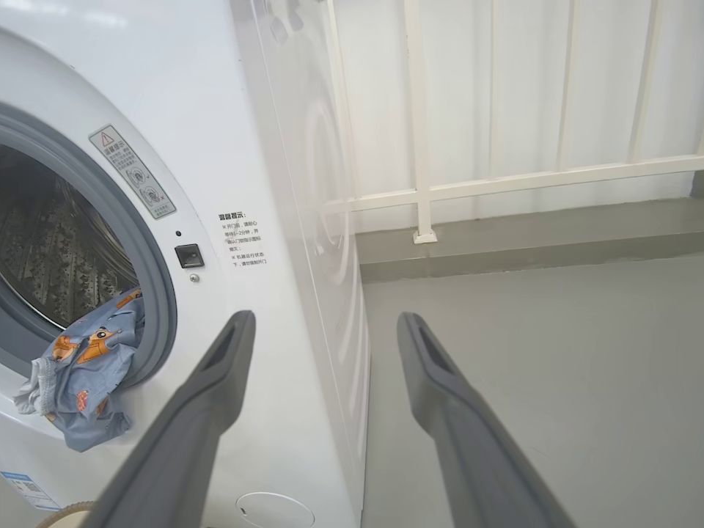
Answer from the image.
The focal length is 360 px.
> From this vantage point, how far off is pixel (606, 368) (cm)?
72.7 cm
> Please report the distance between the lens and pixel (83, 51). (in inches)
8.8 in
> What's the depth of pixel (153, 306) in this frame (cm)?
34.0 cm
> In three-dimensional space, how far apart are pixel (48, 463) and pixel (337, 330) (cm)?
48.0 cm
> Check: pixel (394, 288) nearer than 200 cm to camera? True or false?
true
